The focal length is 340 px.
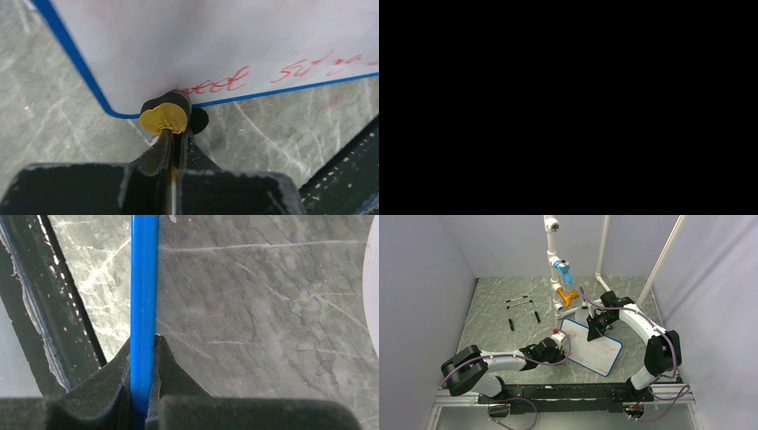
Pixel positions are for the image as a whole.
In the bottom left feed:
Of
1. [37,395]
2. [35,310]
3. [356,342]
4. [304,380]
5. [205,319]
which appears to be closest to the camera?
[356,342]

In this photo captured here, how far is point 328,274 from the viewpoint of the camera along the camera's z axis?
22.9 centimetres

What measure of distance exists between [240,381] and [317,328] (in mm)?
76

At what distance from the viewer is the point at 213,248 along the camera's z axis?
26.0 cm

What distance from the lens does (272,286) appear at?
0.248 metres

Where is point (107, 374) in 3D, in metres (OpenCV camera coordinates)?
(-0.023, 0.015, 0.095)

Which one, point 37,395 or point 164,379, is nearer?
point 164,379

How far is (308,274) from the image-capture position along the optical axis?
0.235 m

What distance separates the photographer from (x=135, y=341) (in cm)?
8.3

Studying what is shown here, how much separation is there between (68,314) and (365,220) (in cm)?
28.3

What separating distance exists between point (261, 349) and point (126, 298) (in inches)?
5.18

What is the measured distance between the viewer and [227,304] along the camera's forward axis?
0.268m

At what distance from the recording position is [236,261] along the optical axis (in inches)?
10.04

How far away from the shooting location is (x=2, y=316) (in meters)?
0.406

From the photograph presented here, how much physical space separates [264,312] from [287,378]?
0.053 meters

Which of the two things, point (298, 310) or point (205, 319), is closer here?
point (298, 310)

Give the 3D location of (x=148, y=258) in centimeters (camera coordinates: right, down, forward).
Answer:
(-0.9, -1.4, 7.5)

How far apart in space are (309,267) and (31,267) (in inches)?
11.33

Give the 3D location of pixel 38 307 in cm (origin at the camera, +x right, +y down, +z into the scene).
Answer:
(-17.3, -1.7, 37.0)

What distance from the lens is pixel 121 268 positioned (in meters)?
0.306

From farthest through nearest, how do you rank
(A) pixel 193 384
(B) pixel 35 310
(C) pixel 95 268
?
(B) pixel 35 310, (C) pixel 95 268, (A) pixel 193 384

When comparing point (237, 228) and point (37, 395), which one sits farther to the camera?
point (37, 395)

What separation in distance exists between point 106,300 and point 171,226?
10.4cm
